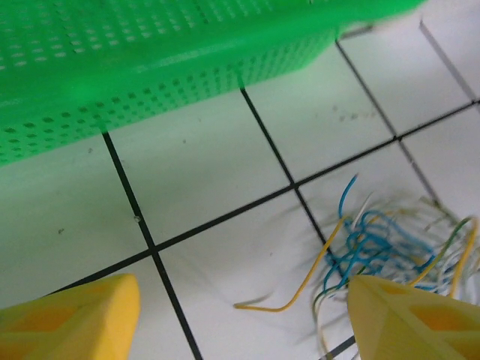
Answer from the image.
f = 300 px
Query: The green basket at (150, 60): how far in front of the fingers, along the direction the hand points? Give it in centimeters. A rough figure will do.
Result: 4 cm
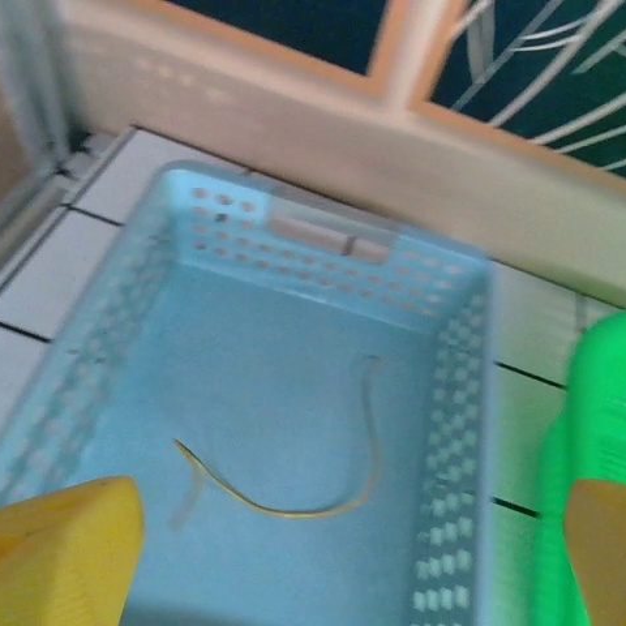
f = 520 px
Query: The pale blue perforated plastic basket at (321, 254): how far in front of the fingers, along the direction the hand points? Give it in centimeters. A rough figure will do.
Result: 25 cm
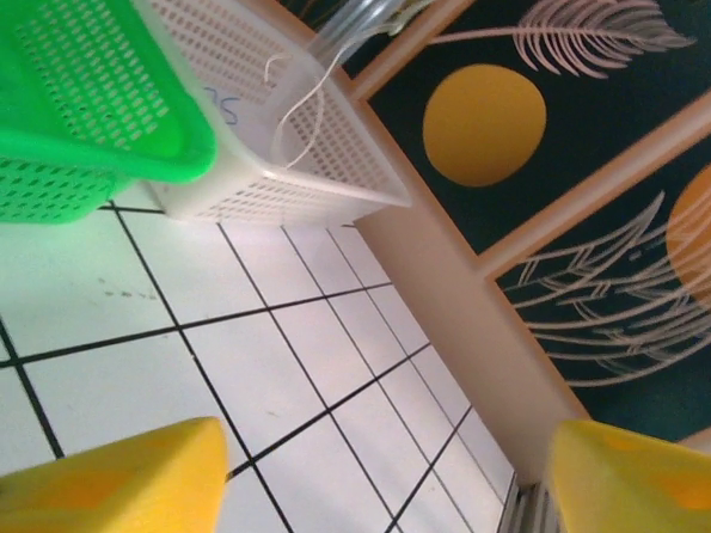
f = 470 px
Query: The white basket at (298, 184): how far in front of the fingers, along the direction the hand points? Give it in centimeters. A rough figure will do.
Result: 27 cm
